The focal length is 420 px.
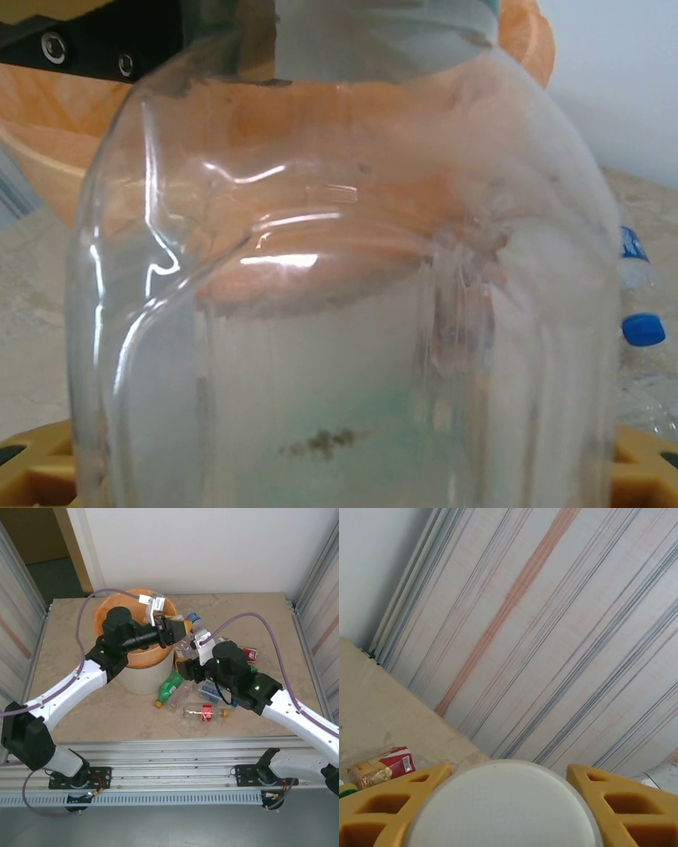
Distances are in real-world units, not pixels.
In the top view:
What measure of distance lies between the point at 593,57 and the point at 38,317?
28.48 inches

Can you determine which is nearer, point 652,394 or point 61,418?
point 652,394

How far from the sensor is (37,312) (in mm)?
465

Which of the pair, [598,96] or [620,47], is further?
[598,96]

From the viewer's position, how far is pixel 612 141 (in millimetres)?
556

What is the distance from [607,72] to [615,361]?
1.181ft

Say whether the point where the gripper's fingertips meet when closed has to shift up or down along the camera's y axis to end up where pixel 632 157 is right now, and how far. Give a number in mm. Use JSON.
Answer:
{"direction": "up", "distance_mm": 159}

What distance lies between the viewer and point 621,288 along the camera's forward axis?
0.41 meters

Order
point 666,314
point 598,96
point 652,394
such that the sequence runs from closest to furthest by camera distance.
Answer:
1. point 652,394
2. point 666,314
3. point 598,96

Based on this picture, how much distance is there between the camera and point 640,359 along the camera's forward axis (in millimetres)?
384

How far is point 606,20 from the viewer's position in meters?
0.48

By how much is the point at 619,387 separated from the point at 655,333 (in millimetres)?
61

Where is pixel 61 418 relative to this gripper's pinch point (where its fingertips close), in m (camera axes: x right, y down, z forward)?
(-0.256, 0.121, 0.289)

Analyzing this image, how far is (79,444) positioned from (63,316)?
1.565 feet

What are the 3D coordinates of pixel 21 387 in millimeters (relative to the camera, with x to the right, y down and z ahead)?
(-309, 134, 407)

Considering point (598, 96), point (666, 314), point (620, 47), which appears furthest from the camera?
point (598, 96)

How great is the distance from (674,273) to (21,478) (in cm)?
56.6

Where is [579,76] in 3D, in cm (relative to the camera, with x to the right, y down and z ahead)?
(31.5, -22.6, 53.4)

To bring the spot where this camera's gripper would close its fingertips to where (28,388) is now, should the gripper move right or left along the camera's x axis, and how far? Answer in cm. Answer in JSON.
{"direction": "left", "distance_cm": 30.3}

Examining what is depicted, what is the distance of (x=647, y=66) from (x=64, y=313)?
724mm

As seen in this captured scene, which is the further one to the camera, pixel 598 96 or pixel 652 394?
pixel 598 96

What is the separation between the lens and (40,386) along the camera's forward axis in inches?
15.98

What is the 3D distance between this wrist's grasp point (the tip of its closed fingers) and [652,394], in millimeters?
385

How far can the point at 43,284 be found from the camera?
49.3cm

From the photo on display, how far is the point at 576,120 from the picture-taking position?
56.8cm

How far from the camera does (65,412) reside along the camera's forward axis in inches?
15.23

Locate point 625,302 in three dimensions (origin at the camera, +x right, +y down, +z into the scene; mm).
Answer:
(283, 50, 405)
